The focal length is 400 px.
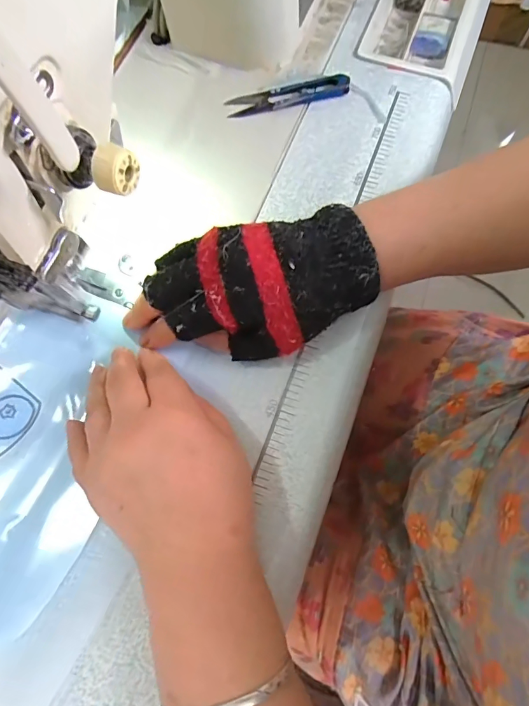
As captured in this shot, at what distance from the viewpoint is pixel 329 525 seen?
16.19 inches

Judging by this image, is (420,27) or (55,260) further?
(420,27)

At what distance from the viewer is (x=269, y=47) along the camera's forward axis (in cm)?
36.1

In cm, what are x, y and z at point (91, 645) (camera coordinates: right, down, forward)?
(-9.9, 16.9, 22.9)

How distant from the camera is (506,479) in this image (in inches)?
9.63

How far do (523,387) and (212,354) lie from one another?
12.12 inches

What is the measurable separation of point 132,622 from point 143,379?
142mm

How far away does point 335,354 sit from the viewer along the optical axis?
0.28 meters

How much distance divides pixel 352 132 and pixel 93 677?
1.390ft

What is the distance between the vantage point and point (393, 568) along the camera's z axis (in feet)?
1.19

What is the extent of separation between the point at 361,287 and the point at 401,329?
8.48 inches

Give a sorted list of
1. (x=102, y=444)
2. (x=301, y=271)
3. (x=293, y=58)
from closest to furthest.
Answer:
(x=102, y=444) → (x=301, y=271) → (x=293, y=58)

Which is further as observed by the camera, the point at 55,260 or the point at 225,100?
the point at 225,100

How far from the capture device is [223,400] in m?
0.28

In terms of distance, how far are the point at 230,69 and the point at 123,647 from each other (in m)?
0.45

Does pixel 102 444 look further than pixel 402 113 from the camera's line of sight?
No

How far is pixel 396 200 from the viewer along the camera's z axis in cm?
26.4

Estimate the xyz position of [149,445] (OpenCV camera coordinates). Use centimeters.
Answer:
(-5.9, 4.8, 21.0)

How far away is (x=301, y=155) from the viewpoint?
1.123ft

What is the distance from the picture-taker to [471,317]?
454 mm

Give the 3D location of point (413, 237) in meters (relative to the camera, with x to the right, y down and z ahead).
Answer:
(0.098, -0.075, 0.263)

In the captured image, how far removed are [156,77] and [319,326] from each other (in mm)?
290

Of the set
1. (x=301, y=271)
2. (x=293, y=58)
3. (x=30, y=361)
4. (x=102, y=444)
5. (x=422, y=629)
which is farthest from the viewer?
(x=293, y=58)
